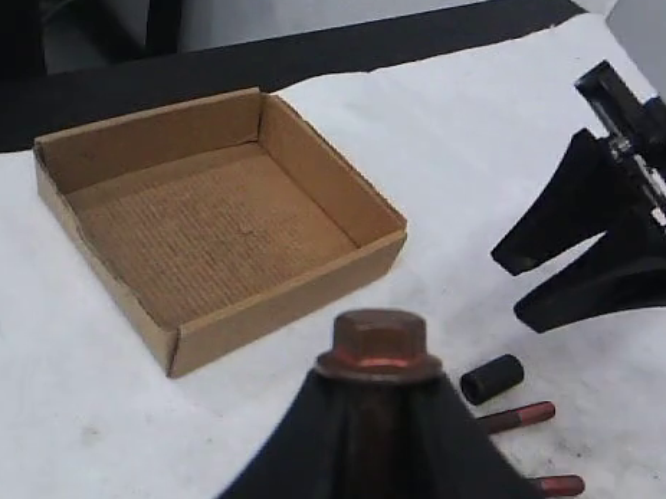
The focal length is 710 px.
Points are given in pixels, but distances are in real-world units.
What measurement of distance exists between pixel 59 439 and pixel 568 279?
0.760 ft

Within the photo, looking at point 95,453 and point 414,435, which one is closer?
point 414,435

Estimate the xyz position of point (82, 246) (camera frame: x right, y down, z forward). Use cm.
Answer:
(-13.0, -0.2, 37.8)

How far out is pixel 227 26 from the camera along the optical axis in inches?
59.03

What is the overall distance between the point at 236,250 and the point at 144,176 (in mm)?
81

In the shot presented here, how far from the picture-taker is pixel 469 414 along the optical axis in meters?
0.099

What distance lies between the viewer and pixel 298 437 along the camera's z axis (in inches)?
3.62

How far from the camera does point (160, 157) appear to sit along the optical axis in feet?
1.505

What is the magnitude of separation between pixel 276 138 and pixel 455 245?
0.142m

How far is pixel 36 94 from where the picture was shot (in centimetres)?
48.6

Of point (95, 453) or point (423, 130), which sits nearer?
point (95, 453)

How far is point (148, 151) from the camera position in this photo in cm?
44.9

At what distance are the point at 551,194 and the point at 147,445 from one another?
0.215 metres

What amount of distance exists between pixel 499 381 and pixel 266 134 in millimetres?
230

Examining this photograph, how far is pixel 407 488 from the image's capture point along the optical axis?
0.102 m

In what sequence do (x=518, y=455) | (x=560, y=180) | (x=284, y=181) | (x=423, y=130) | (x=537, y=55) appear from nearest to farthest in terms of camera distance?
(x=560, y=180)
(x=518, y=455)
(x=284, y=181)
(x=423, y=130)
(x=537, y=55)

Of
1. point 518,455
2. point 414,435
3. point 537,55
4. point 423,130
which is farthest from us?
point 537,55

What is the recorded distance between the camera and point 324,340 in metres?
0.397

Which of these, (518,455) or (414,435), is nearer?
(414,435)

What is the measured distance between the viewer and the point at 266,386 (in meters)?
0.368

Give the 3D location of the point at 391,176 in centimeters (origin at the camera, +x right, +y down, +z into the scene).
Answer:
(4.3, -5.4, 51.8)

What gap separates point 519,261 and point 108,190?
250 millimetres

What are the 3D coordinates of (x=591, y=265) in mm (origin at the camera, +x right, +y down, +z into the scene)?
(105, 6, 286)
